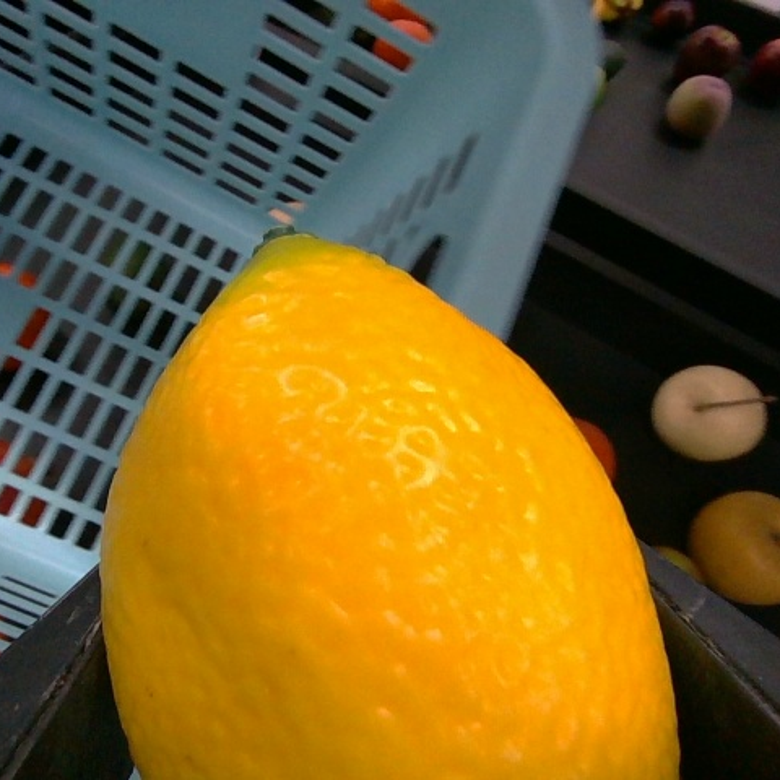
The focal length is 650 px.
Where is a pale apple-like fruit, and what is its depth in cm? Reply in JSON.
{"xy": [710, 411], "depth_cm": 53.9}
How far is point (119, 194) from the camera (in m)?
0.337
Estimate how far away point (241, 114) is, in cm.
28.5
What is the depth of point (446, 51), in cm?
22.3
